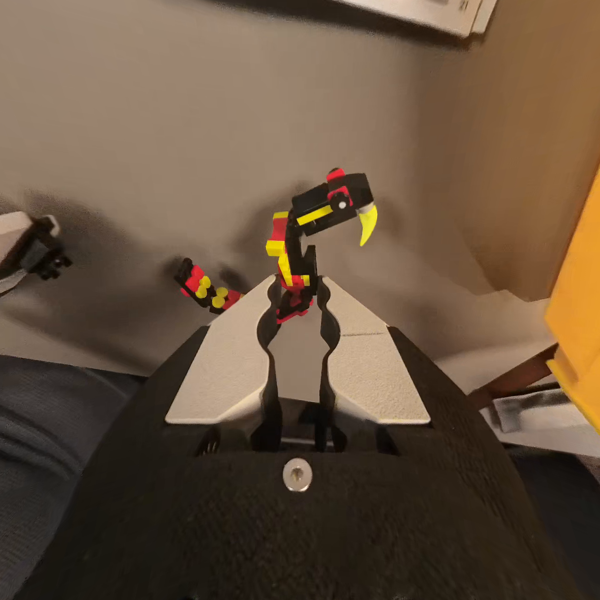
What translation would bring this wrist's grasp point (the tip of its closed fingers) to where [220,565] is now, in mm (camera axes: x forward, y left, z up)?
(-114, 12, -55)

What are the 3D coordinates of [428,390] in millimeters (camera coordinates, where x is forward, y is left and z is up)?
(71, -36, -25)

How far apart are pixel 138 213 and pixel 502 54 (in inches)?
7.50

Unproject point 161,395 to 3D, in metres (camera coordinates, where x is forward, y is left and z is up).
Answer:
(0.070, 0.039, -0.027)

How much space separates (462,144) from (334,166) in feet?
0.20

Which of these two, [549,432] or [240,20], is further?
[549,432]

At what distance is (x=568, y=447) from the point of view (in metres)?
0.38

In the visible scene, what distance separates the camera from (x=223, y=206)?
0.15 m

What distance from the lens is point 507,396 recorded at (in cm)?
27.8

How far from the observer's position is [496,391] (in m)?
0.28

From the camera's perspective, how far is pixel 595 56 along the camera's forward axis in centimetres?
10.0

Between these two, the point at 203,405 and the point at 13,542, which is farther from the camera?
the point at 13,542

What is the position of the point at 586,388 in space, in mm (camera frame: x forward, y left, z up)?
(152, -173, -54)

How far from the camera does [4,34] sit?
100mm

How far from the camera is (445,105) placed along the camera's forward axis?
112mm

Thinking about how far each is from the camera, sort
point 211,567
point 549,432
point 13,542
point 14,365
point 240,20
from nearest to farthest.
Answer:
point 211,567 < point 240,20 < point 13,542 < point 14,365 < point 549,432

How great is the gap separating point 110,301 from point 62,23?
0.16m

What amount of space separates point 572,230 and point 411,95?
13.1cm

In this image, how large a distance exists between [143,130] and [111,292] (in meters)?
0.13

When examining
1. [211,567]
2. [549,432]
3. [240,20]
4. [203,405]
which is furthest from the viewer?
[549,432]

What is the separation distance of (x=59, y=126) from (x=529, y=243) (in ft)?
0.87

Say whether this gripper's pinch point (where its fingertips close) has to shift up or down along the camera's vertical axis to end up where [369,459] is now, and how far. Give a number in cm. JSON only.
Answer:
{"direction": "down", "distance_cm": 4.7}

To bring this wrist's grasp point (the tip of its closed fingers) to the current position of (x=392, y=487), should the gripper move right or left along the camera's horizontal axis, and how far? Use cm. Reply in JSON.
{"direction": "right", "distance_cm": 1.8}

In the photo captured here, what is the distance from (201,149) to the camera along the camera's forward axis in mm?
127

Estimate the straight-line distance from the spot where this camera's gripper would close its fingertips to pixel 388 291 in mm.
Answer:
76

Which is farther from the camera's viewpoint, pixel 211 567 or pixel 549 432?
pixel 549 432

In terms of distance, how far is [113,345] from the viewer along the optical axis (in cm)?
24.7
